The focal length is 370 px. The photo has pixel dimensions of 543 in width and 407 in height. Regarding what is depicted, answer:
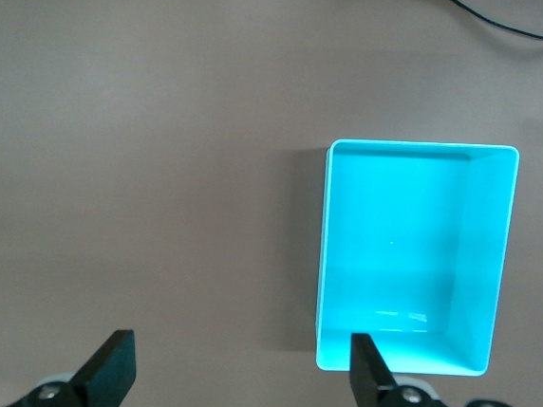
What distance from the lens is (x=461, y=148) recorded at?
49.3 cm

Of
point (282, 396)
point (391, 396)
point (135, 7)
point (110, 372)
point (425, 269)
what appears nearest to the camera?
point (391, 396)

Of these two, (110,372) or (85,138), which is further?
(85,138)

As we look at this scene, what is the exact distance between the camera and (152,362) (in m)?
0.628

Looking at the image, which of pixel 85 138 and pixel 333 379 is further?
pixel 333 379

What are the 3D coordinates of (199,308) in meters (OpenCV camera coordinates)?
(-0.120, 0.176, 0.611)

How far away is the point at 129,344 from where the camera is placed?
0.145m

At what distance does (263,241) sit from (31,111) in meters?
0.413

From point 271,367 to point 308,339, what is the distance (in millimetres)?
81

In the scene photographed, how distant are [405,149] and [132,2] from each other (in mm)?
453

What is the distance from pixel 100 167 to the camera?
1.887ft

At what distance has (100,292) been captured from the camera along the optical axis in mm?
608

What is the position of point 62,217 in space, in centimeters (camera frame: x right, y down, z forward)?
(-33.9, 2.3, 58.9)

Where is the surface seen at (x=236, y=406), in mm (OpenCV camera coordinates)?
(-61, 357, 640)

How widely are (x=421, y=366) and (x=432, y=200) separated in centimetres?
24.8

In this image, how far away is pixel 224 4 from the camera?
53.5 cm

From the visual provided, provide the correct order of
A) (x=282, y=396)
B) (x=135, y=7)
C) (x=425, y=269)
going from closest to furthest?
(x=135, y=7) < (x=425, y=269) < (x=282, y=396)

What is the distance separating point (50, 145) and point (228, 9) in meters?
0.345

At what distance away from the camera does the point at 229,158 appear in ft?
1.873

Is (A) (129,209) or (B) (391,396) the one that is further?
(A) (129,209)

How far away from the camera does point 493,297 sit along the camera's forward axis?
0.507 metres

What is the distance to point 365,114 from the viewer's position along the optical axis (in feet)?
1.831

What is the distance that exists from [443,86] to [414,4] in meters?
0.127
